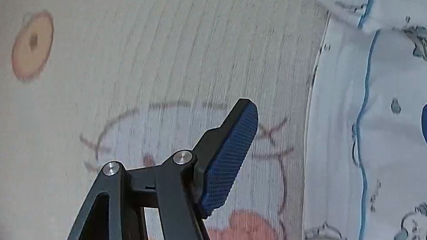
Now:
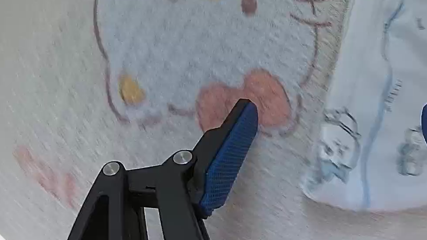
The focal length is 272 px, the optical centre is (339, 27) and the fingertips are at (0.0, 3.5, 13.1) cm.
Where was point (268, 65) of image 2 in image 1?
[245, 204]
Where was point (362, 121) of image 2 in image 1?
[345, 228]
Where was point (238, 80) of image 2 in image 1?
[225, 222]
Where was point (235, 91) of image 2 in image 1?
[225, 231]
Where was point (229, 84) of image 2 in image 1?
[218, 228]
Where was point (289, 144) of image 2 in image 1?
out of view
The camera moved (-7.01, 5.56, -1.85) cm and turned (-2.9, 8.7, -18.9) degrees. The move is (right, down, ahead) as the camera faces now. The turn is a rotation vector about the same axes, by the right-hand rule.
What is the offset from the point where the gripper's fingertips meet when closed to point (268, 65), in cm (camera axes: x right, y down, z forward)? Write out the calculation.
Same point in image 1: (245, 204)
Lens distortion: too large to triangulate
Depth by eye ~ 14.7 cm
Right of the camera ~ -4.0 cm
Down from the camera ~ 2.1 cm
From the fingertips = (right, down, depth) - fingertips = (-4.0, 2.1, 14.7) - (0.0, 3.5, 13.1) = (-4.0, -1.4, 1.6) cm
Between the fingers? no
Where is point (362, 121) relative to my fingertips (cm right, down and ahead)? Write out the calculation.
Same point in image 1: (345, 228)
Lens distortion: too large to triangulate
Depth by eye ~ 16.6 cm
Right of the camera ~ 1.4 cm
Down from the camera ~ 6.0 cm
From the fingertips = (right, down, depth) - fingertips = (1.4, 6.0, 16.6) - (0.0, 3.5, 13.1) = (1.4, 2.5, 3.5) cm
Between the fingers? no
